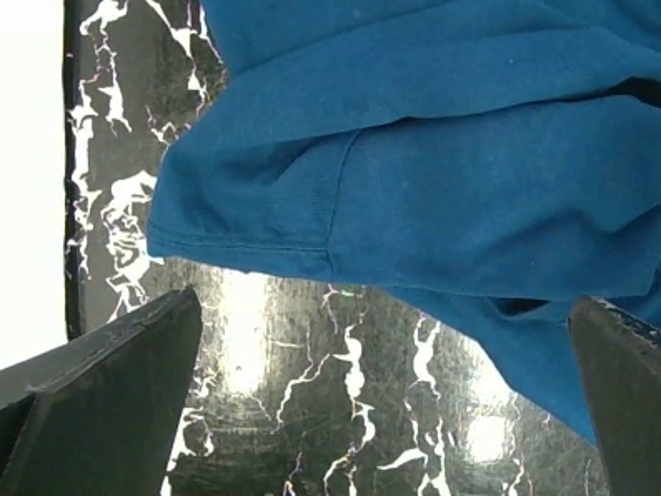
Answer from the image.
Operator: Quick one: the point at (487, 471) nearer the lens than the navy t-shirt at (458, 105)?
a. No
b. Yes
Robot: a
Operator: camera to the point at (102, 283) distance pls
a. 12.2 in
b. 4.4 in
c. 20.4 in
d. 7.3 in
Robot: a
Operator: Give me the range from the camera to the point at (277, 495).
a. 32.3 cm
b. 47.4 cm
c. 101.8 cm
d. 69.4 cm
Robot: a
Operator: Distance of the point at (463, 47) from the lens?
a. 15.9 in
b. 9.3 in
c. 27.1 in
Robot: b
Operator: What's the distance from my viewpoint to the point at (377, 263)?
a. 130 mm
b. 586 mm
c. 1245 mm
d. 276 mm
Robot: d
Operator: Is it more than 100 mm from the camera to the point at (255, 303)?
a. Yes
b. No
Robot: a
